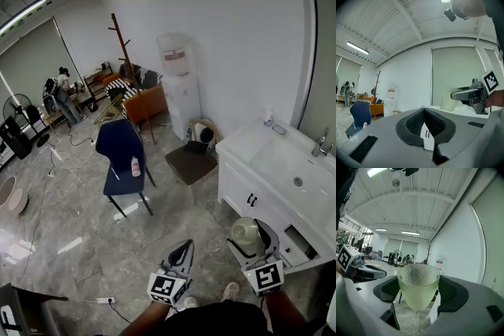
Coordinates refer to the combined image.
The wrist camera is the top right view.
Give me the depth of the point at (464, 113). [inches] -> 23.4 in.
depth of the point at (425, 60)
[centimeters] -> 131.6 cm.
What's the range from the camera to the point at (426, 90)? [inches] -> 43.8 in.
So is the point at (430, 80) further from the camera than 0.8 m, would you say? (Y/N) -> Y.
